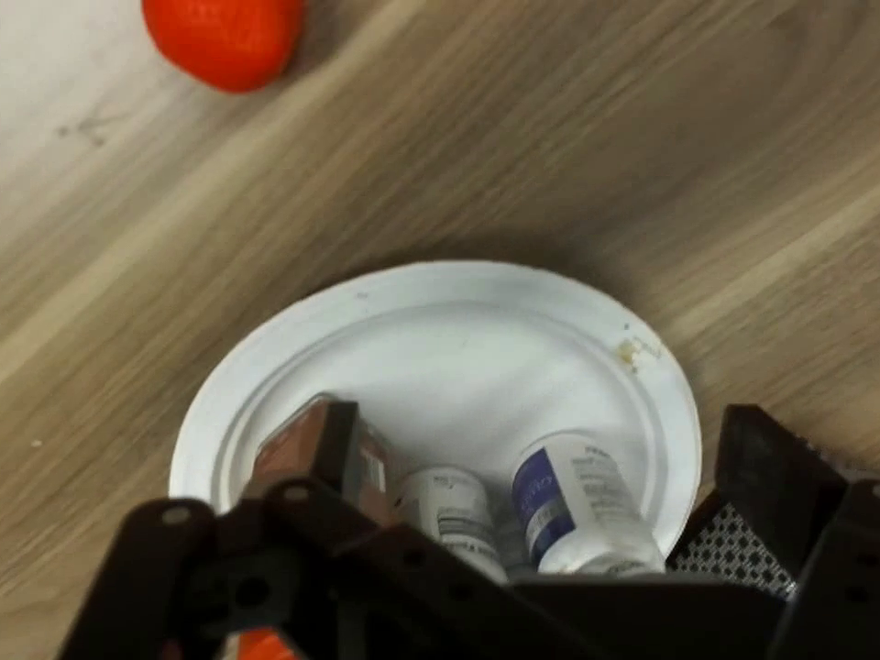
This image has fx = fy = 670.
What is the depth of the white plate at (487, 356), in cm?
26.1
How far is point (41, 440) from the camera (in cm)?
27.6
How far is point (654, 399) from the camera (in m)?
0.263
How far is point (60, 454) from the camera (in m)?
0.280
